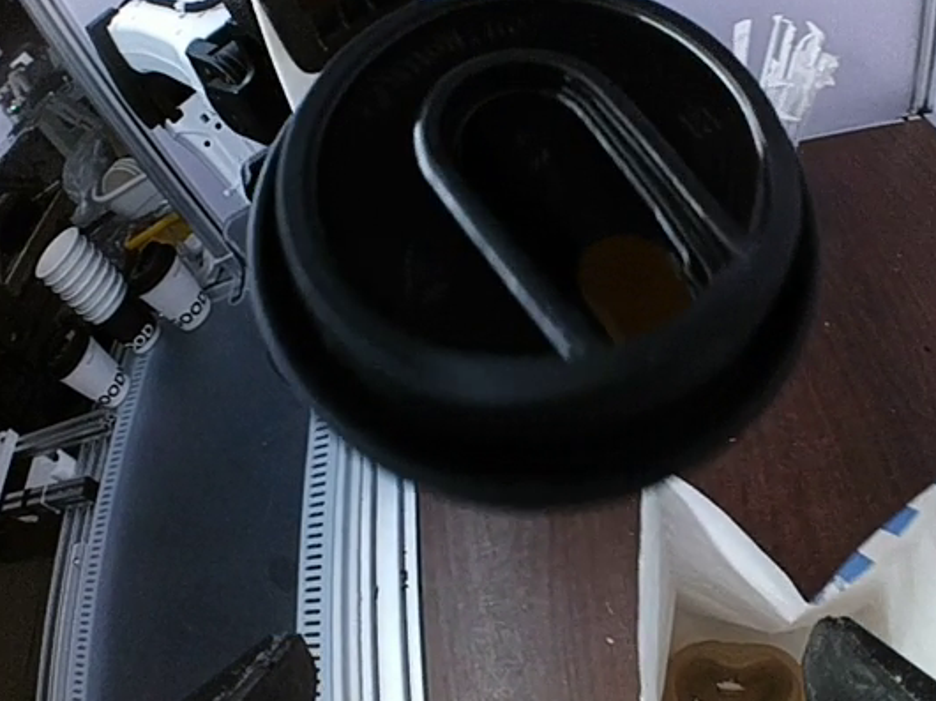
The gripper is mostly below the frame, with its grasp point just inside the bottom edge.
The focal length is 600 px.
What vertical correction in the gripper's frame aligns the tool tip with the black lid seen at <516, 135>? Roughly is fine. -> up by 82mm
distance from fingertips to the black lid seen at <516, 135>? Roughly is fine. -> approx. 85mm
